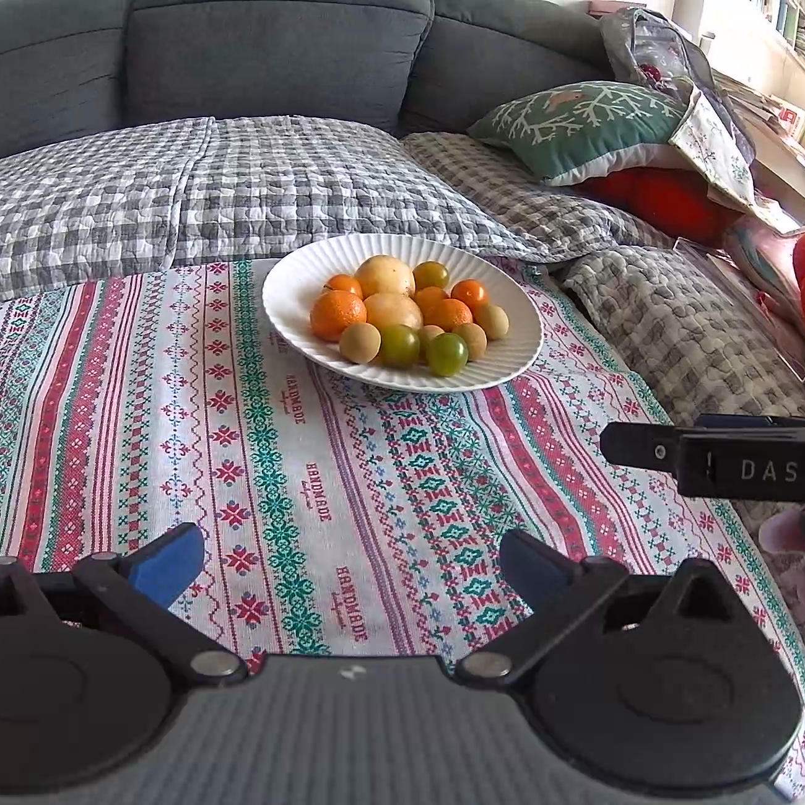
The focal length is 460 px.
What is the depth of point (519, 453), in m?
0.294
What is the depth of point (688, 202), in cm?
46.9
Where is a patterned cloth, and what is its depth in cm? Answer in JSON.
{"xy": [51, 428], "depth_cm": 26.0}
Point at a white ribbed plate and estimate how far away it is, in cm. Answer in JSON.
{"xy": [295, 280], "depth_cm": 35.5}
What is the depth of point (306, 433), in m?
0.289
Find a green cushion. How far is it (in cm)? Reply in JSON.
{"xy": [574, 132], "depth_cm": 46.7}
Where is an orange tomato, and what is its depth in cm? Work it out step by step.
Pixel: (336, 308)
Endpoints: (312, 331), (358, 296)
Apparent size = √((358 - 312)² + (331 - 296)²) = 58 px
Real size ≈ 3.8 cm
Distance from the camera = focal length × real size / apparent size = 460 × 3.8 / 58 = 30.1 cm
